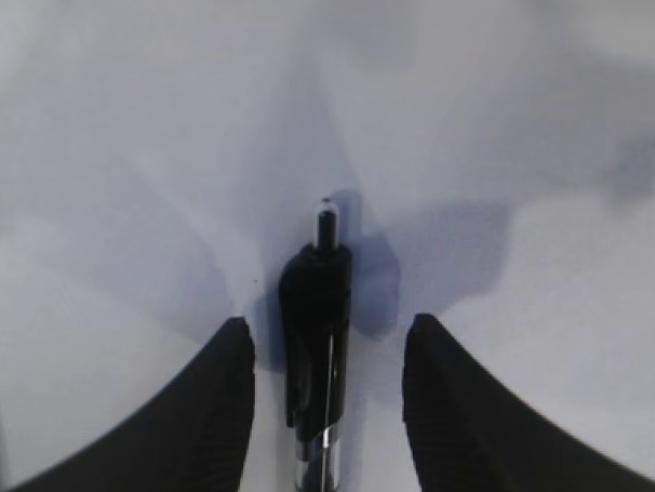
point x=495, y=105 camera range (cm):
10.7
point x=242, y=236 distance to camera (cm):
11.7
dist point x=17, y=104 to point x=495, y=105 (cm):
9.5
